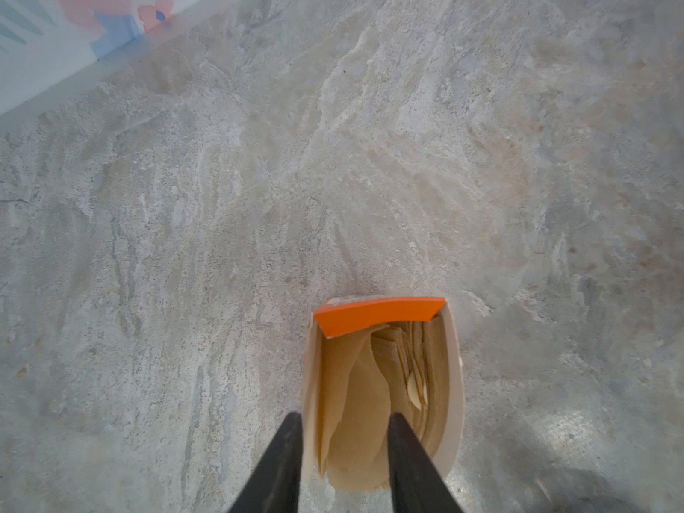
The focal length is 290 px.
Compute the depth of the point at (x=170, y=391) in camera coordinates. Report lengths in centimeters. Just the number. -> 23.2
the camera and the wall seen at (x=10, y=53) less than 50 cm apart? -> Yes
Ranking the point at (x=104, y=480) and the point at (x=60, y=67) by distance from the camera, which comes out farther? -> point at (x=60, y=67)
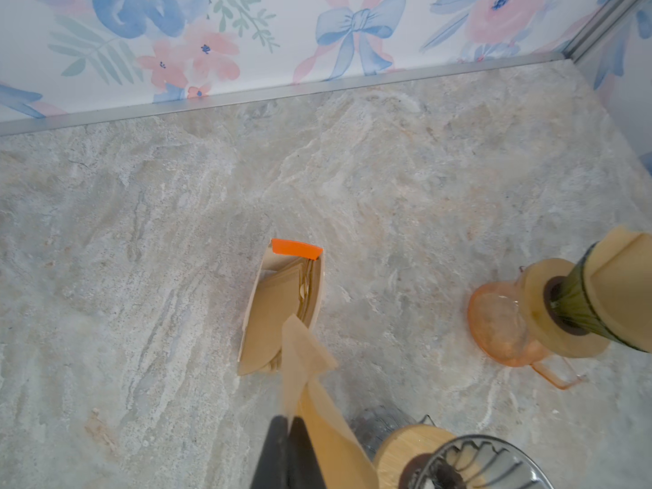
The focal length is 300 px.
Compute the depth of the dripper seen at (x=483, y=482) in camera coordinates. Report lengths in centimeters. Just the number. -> 24.0
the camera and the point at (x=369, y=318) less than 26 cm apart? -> No
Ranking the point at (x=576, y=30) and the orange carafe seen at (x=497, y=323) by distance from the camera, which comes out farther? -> point at (x=576, y=30)
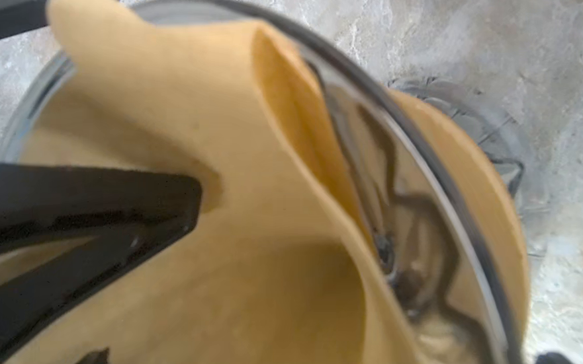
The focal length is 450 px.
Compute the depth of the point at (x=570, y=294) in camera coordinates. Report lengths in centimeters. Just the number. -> 19.2
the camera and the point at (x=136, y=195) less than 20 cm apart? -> Yes
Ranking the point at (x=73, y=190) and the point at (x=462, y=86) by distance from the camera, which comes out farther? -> point at (x=462, y=86)
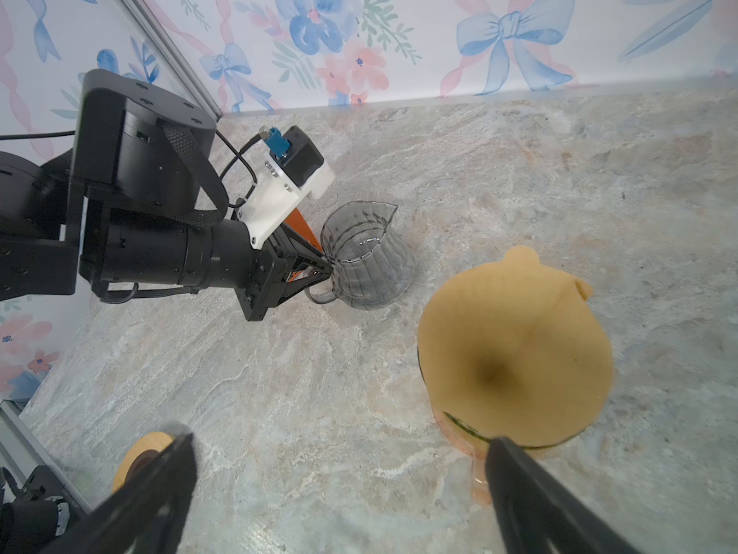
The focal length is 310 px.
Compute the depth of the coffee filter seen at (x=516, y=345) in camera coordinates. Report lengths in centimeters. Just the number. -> 22.0
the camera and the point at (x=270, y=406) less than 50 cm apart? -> Yes
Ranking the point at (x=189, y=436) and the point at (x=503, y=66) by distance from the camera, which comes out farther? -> point at (x=503, y=66)
